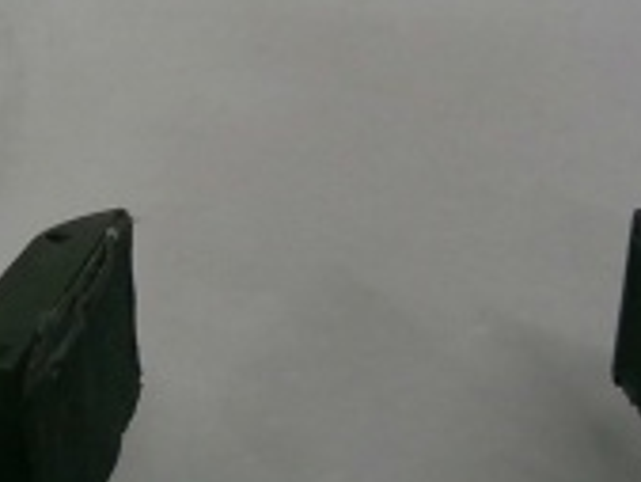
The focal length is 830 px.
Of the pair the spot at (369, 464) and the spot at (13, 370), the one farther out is the spot at (369, 464).
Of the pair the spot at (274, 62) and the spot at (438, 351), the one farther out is the spot at (274, 62).
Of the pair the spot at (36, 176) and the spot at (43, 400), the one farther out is the spot at (36, 176).
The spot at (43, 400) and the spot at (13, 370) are 0.2 inches apart.
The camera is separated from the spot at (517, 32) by 5.9 inches.
